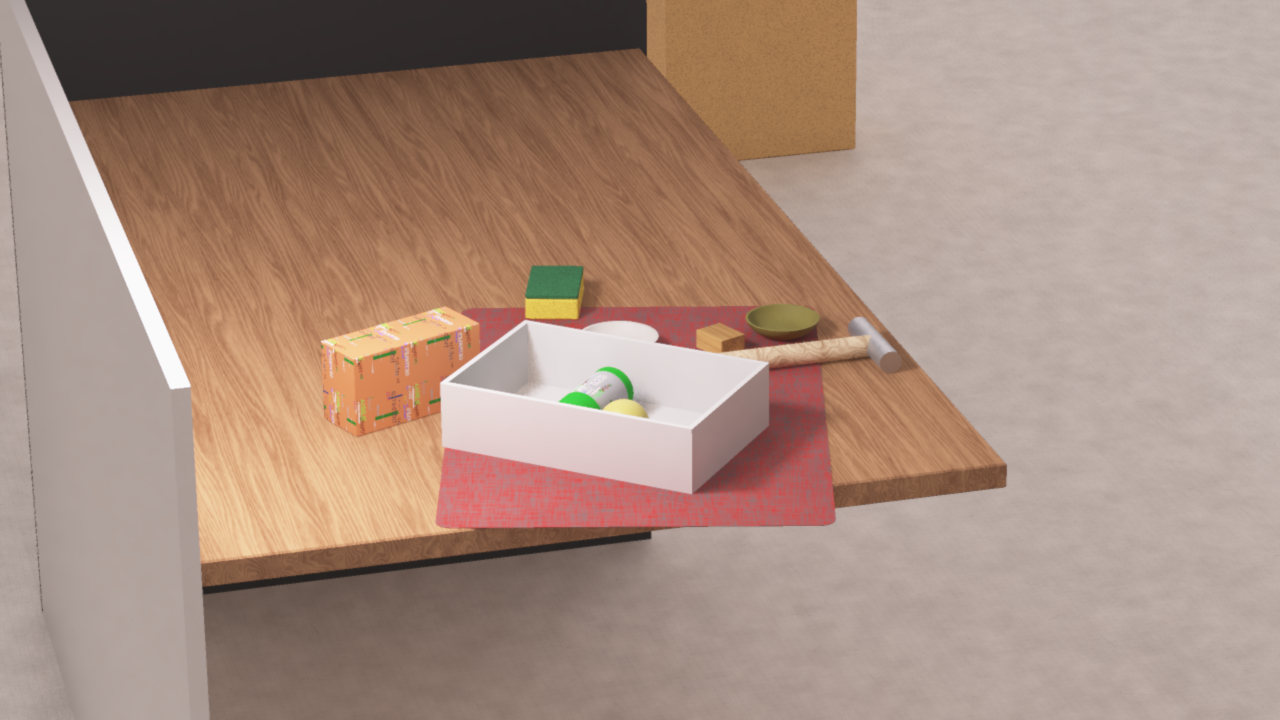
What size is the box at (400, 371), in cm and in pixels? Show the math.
Physical span ≈ 18.2 cm
Edges: (323, 393), (479, 349)
Span in pixels = √((479 − 323)² + (393 − 349)²) = 162 px
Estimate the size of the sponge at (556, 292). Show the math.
Physical span ≈ 6.6 cm
Edges: (526, 291), (582, 293)
Span in pixels = √((582 − 526)² + (293 − 291)²) = 56 px
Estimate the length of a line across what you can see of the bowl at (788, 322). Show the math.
Physical span ≈ 8.1 cm
Edges: (747, 322), (817, 322)
Span in pixels = 817 − 747 = 70 px
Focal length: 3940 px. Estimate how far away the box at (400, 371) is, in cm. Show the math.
Distance from the camera = focal length × physical span ÷ span in pixels = 3940 × 18.2 ÷ 162 = 442.6 cm
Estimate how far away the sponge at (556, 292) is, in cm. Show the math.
Distance from the camera = focal length × physical span ÷ span in pixels = 3940 × 6.6 ÷ 56 = 464.4 cm
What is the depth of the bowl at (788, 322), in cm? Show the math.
Distance from the camera = focal length × physical span ÷ span in pixels = 3940 × 8.1 ÷ 70 = 455.9 cm
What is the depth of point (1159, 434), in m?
6.211
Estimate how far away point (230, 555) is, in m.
4.038
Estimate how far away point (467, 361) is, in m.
4.377
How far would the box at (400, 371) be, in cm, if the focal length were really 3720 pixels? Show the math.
Distance from the camera = focal length × physical span ÷ span in pixels = 3720 × 18.2 ÷ 162 = 417.9 cm
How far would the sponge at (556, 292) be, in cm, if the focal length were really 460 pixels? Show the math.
Distance from the camera = focal length × physical span ÷ span in pixels = 460 × 6.6 ÷ 56 = 54.2 cm
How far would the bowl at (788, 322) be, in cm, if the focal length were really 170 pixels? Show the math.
Distance from the camera = focal length × physical span ÷ span in pixels = 170 × 8.1 ÷ 70 = 19.7 cm
